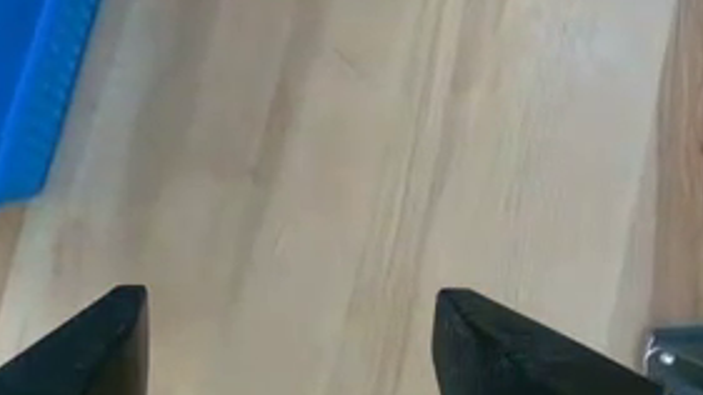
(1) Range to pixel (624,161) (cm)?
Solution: The depth is 30.7 cm.
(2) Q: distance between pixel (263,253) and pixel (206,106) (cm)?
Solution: It comes to 6.4 cm.
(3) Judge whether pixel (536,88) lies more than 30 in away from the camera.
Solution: No.
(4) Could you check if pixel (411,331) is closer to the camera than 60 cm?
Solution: Yes.
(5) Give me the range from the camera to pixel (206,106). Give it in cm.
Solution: Close to 32.0 cm.
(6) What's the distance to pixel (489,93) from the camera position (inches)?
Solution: Looks like 12.4 in.
